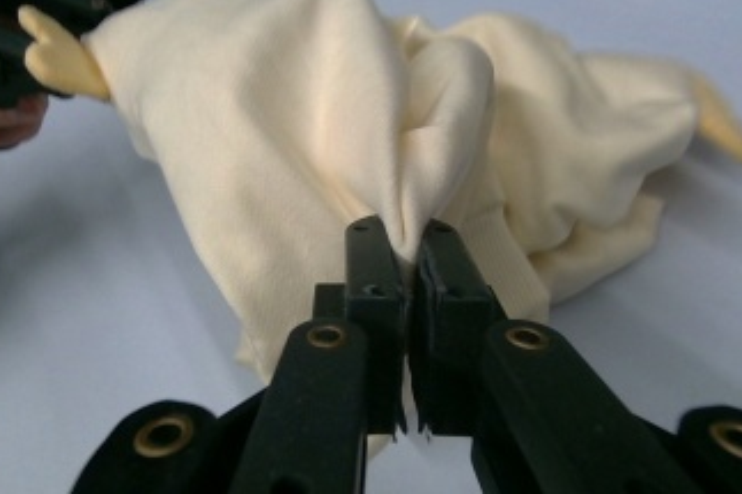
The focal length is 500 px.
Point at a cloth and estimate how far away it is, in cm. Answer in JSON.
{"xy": [320, 113], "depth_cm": 12.6}
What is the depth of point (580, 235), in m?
0.18
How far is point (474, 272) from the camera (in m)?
0.08
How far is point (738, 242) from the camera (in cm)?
18.2
